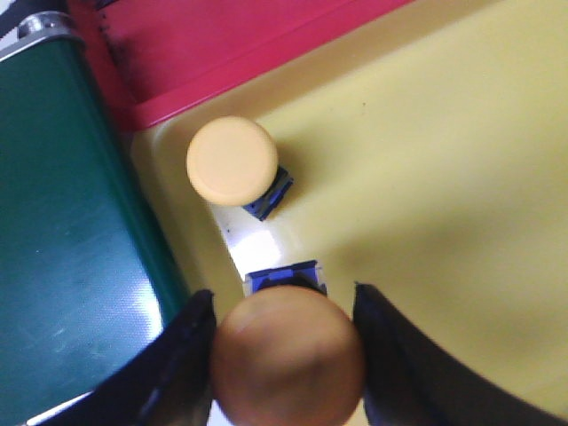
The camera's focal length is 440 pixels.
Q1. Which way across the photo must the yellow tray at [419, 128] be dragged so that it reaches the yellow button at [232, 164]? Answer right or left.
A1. left

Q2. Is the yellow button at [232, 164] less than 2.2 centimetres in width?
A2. no

